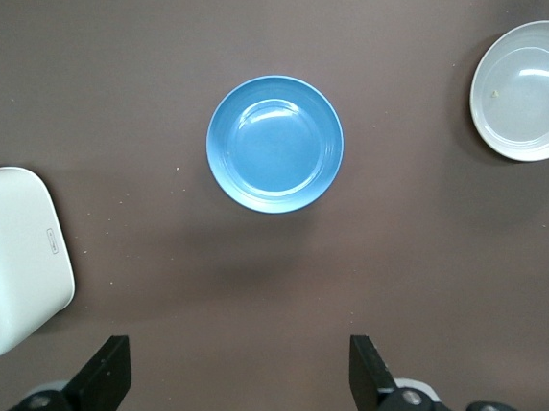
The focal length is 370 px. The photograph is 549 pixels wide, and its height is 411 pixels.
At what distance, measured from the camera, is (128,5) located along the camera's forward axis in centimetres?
51.5

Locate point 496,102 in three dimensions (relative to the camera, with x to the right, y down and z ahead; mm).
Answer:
(331, -155, 558)

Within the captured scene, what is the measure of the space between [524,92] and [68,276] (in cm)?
73.8

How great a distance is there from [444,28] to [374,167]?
8.80 inches

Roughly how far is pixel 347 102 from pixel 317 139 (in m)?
0.073

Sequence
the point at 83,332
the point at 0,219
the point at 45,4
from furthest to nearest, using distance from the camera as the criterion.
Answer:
1. the point at 83,332
2. the point at 45,4
3. the point at 0,219

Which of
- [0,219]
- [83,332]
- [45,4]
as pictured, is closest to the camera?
[0,219]

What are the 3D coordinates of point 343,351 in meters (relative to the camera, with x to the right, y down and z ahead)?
(0.115, 0.246, 0.629)

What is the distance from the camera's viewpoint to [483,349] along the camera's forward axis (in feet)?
2.102

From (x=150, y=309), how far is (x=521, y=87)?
667 mm

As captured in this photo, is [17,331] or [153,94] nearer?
[17,331]

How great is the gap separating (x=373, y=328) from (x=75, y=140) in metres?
0.558

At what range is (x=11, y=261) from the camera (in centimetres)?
44.0

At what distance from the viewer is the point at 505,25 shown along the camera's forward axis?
0.545m

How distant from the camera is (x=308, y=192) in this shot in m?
0.558

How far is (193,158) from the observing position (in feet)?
1.831

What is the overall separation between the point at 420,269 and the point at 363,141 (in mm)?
231

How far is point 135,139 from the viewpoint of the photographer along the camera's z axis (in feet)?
1.800

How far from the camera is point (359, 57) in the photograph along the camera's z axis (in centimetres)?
54.4

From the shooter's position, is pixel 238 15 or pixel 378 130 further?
pixel 378 130

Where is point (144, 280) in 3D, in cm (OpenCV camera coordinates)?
(-20.8, 12.0, 58.9)

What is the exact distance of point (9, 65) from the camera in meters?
0.521
